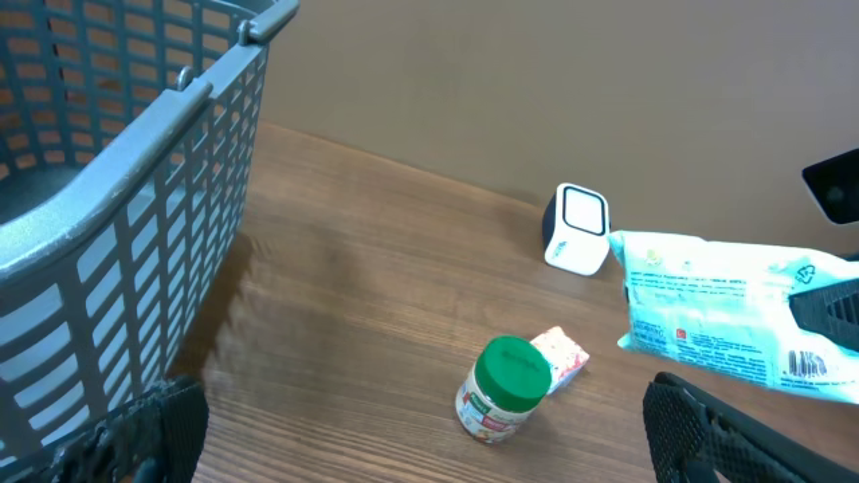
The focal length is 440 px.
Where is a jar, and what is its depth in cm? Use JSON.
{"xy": [505, 388], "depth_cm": 36.8}
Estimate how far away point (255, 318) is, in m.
0.450
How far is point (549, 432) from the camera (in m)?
0.445
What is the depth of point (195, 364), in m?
0.395
